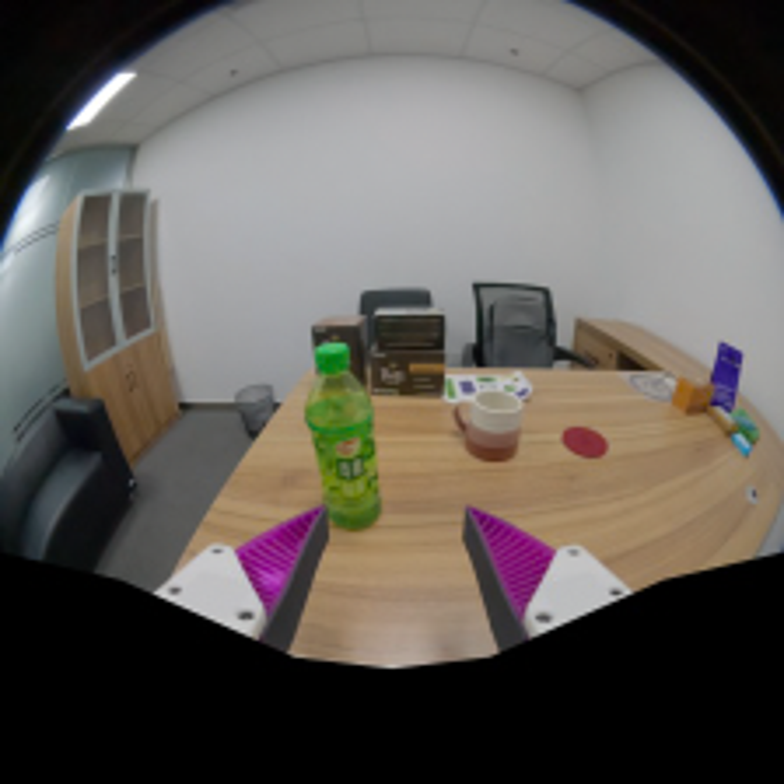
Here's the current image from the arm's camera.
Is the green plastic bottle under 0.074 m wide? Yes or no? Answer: yes
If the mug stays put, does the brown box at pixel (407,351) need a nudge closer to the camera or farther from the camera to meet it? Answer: closer
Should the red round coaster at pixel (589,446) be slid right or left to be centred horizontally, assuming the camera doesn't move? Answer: left
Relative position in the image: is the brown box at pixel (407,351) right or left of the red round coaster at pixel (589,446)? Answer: left
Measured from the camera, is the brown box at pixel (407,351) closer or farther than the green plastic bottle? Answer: farther
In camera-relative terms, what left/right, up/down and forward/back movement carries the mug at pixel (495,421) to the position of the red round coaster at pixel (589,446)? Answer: 0.184 m right / 0.049 m down / 0.027 m forward
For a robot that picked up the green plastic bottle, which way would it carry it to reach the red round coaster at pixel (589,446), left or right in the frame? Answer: right
